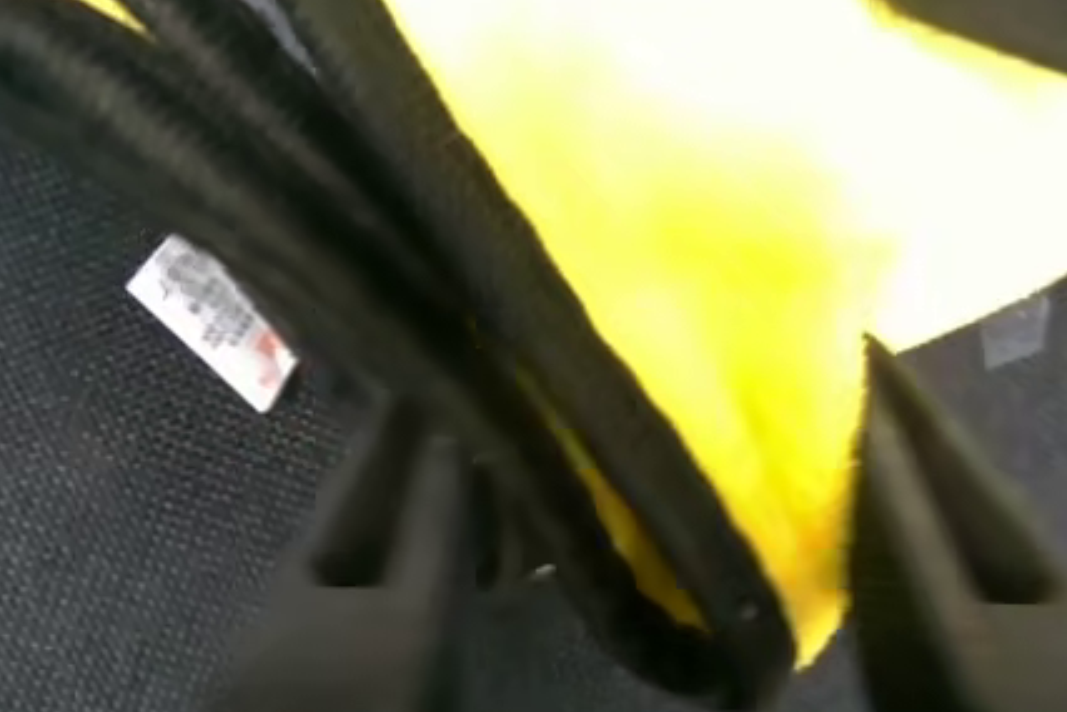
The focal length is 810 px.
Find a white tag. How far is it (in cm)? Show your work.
Position in the image: (211, 314)
Opposite edges: (148, 255), (286, 383)
Size in pixels = √((286 - 148)² + (383 - 255)²) = 188 px
Actual size ≈ 2.4 cm
Distance = focal length · actual size / size in pixels = 810 · 2.4 / 188 = 10.3 cm
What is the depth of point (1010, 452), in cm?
17.1
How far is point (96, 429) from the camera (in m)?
0.110
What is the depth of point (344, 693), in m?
0.069
